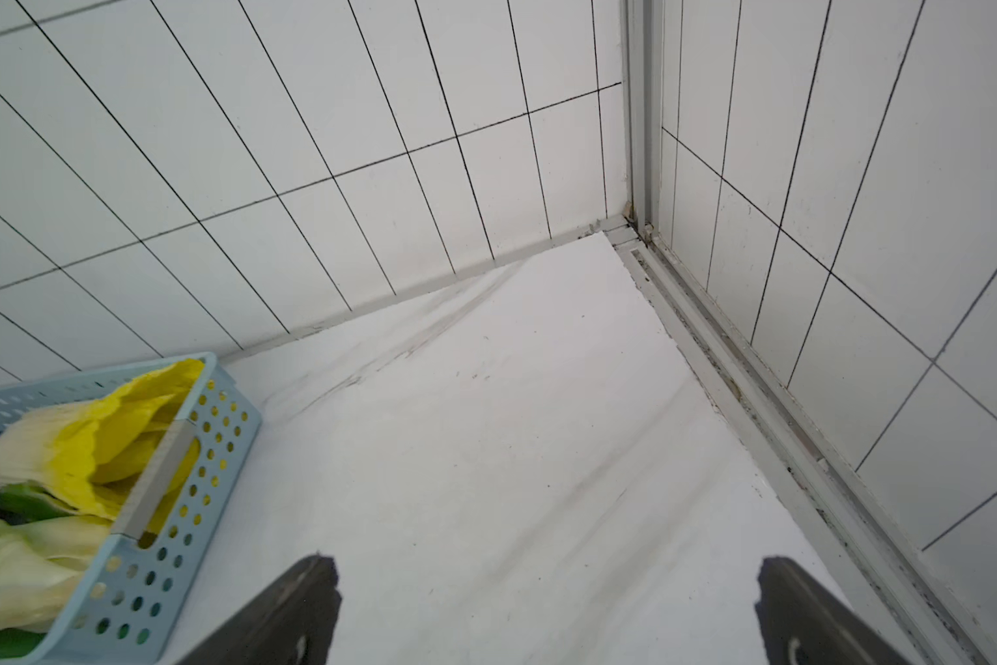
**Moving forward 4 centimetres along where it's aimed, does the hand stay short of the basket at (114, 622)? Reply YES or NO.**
YES.

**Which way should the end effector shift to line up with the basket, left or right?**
left

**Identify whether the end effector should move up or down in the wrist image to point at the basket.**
down

